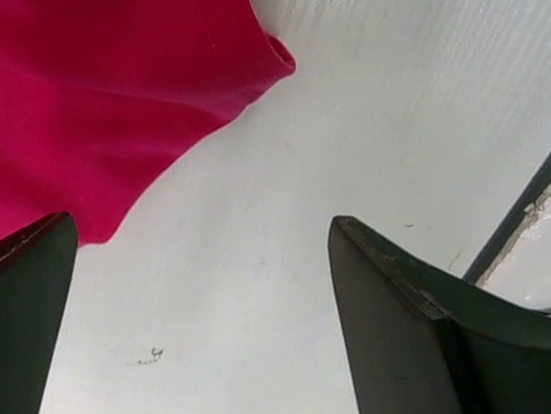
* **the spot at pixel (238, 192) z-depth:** 0.22 m
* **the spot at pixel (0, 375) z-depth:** 0.10 m
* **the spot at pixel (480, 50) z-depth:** 0.20 m
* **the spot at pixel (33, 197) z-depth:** 0.19 m
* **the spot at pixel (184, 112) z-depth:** 0.18 m
